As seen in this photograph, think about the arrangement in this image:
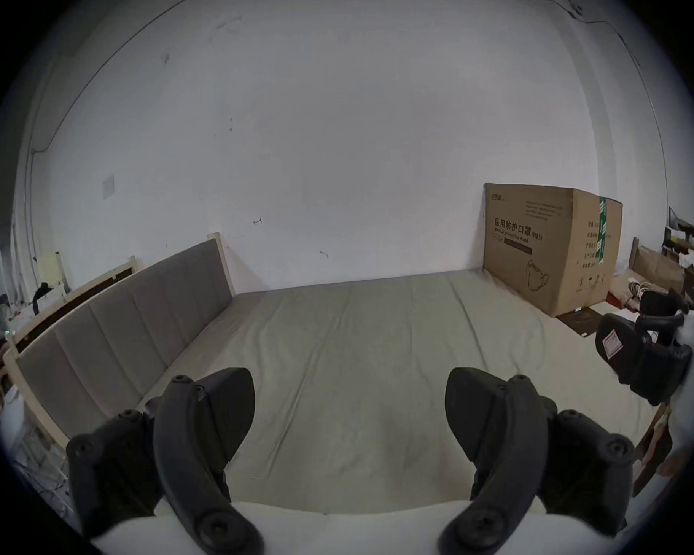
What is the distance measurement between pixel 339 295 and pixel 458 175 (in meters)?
0.879

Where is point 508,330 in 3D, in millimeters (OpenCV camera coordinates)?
(544, 180, 587)

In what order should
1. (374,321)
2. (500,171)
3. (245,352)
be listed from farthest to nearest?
(500,171), (374,321), (245,352)

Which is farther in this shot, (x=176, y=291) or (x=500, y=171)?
(x=500, y=171)

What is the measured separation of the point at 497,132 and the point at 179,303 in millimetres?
1782

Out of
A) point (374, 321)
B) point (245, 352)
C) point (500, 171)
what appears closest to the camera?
point (245, 352)

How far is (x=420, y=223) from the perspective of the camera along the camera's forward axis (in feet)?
3.484

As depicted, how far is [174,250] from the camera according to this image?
1101mm

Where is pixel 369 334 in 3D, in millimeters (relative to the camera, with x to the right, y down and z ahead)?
(74, 191, 705)

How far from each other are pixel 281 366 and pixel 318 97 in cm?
117.0

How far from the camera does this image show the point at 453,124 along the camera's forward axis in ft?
2.785

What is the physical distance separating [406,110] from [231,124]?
0.902 m

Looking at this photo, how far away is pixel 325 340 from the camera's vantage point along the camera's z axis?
70.2cm

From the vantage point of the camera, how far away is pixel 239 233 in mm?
1076

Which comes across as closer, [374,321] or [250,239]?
[374,321]

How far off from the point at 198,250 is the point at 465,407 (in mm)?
1125

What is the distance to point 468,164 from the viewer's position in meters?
0.930

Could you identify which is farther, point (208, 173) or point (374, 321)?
point (208, 173)

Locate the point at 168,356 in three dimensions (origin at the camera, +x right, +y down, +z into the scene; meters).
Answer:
(-0.672, 0.297, 0.597)

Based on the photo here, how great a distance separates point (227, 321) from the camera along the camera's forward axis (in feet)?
2.889

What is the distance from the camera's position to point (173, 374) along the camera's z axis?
0.545 metres

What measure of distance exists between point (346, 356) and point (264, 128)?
1.098 meters

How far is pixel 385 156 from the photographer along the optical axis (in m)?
0.938
